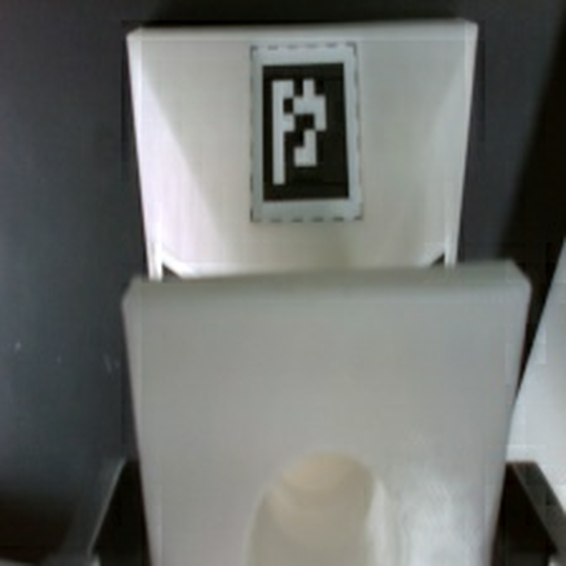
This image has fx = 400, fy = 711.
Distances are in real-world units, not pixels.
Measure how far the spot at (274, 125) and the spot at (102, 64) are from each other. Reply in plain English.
The Euclidean distance from the spot at (274, 125) to the spot at (102, 64) measures 5.5 cm.
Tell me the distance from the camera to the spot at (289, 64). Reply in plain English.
The distance between the lens and the spot at (289, 64) is 8.6 cm.
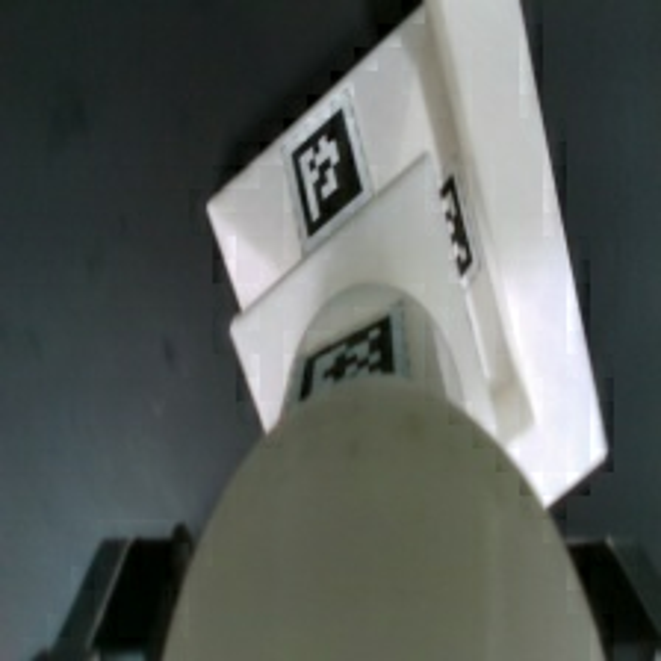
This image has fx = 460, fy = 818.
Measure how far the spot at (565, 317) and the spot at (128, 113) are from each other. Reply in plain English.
The Euclidean distance from the spot at (565, 317) to the spot at (128, 113) measures 16.0 cm.
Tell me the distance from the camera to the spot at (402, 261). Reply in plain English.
The distance between the lens and the spot at (402, 261) is 11.8 cm.
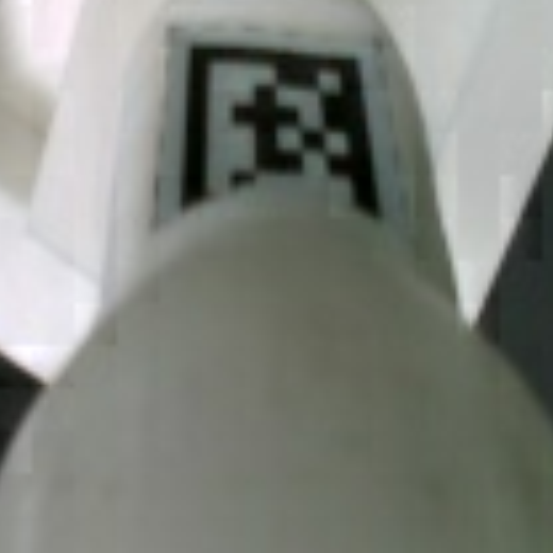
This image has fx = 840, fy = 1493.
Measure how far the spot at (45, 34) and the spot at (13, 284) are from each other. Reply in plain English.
The Euclidean distance from the spot at (45, 34) to the spot at (13, 284) measures 3.0 cm.
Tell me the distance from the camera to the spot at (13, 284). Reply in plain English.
The distance between the lens and the spot at (13, 284) is 16.8 cm.
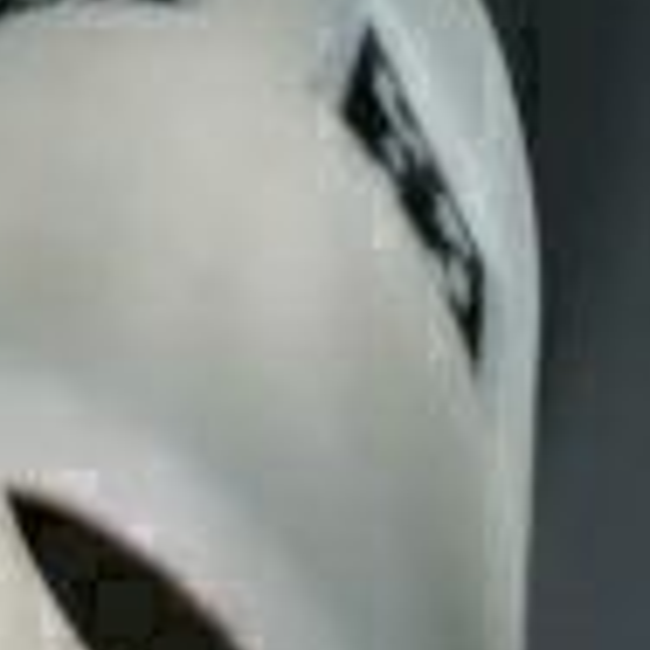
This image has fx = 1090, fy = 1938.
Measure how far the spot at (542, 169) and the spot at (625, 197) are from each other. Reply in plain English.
The Euclidean distance from the spot at (542, 169) to the spot at (625, 197) measures 1.2 cm.
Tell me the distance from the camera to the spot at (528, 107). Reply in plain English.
The distance between the lens and the spot at (528, 107) is 15.7 cm.
